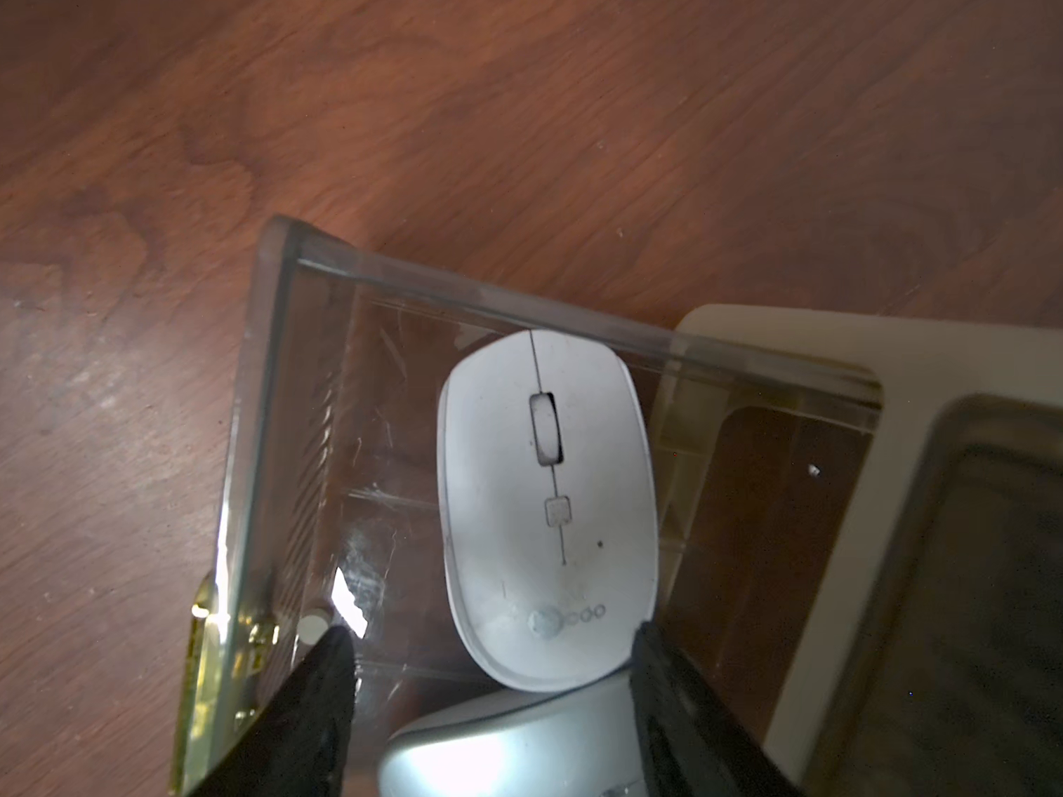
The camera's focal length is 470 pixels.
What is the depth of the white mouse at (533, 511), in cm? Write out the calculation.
Actual size ≈ 5.0 cm
Endpoints: (442, 519), (654, 501)
Size in the image = √((654 - 442)² + (519 - 501)²) = 213 px
Distance = focal length × actual size / size in the image = 470 × 5.0 / 213 = 11.0 cm
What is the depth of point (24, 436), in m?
0.130
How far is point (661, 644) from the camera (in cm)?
8.9
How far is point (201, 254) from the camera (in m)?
0.129
